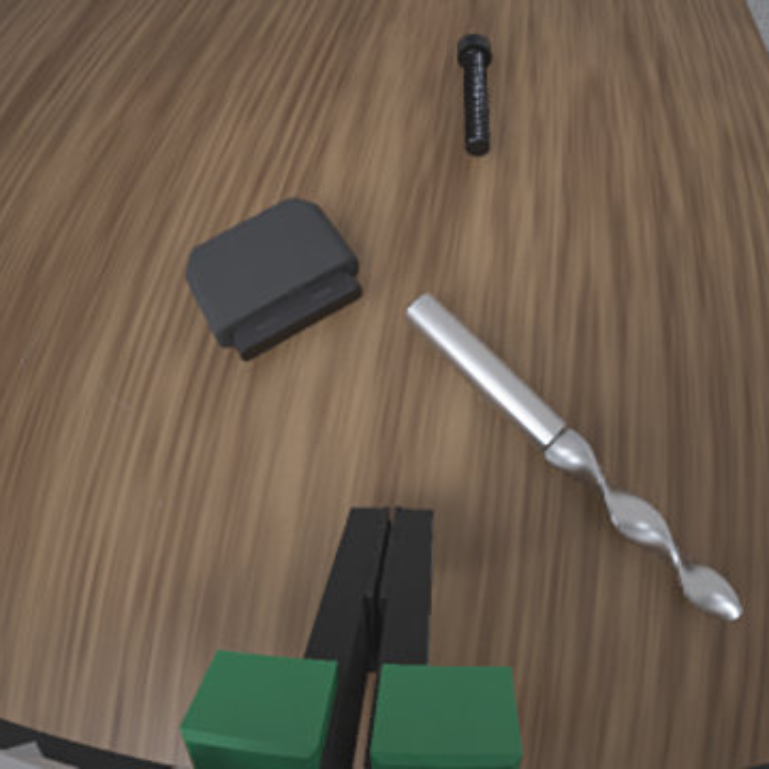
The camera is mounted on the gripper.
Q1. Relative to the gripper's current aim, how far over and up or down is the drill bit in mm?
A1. right 39 millimetres, up 16 millimetres

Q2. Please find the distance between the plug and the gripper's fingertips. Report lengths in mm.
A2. 71 millimetres

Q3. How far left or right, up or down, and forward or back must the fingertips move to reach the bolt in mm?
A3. right 21 millimetres, up 109 millimetres, forward 82 millimetres

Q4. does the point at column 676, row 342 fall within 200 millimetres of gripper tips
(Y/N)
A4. Y

